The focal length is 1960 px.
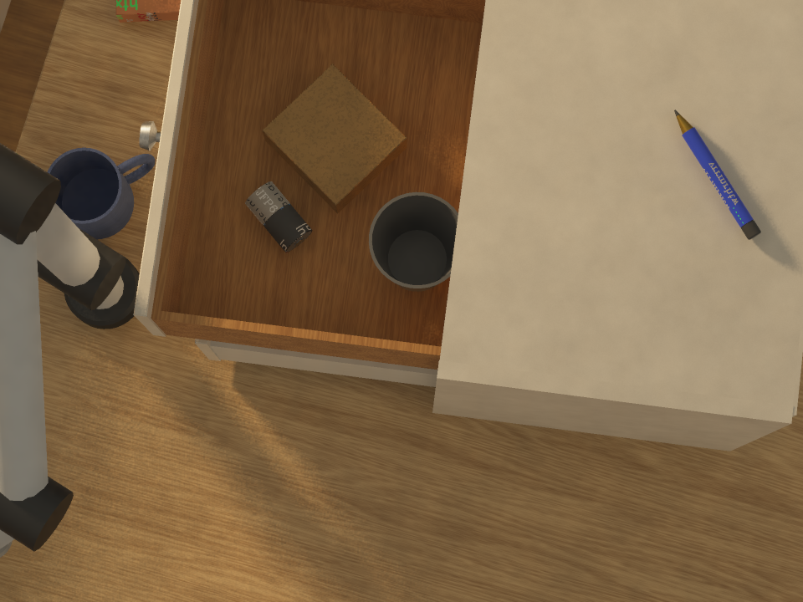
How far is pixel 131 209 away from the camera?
2041 mm

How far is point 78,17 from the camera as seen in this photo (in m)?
2.081

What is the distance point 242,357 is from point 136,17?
0.387 meters

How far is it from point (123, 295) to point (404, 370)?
314 mm

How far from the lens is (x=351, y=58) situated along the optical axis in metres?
1.894

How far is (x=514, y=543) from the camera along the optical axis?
1997 millimetres

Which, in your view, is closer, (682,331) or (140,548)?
(682,331)

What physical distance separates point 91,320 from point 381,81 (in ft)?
1.285

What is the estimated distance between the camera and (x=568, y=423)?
6.368 feet

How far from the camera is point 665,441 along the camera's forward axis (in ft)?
6.532

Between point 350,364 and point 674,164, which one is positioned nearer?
point 674,164

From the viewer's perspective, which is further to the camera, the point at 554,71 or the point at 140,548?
the point at 140,548

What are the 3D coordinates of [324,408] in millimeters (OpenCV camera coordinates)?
(-80, 111, 2018)

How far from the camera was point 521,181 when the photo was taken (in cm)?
171.9

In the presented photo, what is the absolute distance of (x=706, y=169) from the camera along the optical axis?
170.9 centimetres

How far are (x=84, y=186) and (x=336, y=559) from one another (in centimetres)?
47.0

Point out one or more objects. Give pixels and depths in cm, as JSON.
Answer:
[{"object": "cup", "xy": [414, 240], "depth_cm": 186.3}, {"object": "mug", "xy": [97, 189], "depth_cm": 204.9}]

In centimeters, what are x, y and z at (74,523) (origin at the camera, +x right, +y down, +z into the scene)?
(-33.4, 22.8, 200.2)
